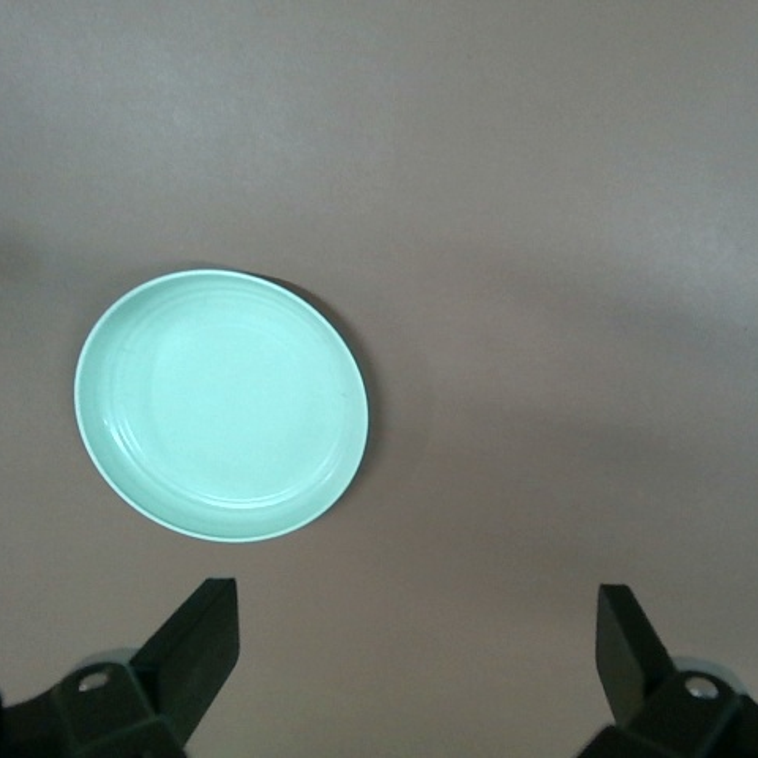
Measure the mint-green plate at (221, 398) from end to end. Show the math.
Real span: about 19.7 cm
Edge pixels: (76, 405), (367, 405)
Apparent span = 367 - 76 = 291 px
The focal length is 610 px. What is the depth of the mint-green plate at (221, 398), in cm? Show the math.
Distance = focal length * real span / apparent span = 610 * 19.7 / 291 = 41.3 cm
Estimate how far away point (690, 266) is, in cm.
43.7
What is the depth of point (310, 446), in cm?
45.4
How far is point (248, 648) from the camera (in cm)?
50.9
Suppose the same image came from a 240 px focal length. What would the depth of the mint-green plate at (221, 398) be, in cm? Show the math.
Distance = focal length * real span / apparent span = 240 * 19.7 / 291 = 16.2 cm
